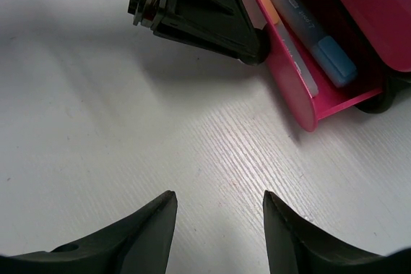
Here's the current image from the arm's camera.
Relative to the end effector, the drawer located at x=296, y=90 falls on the right.
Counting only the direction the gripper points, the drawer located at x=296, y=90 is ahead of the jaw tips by 114 millimeters.
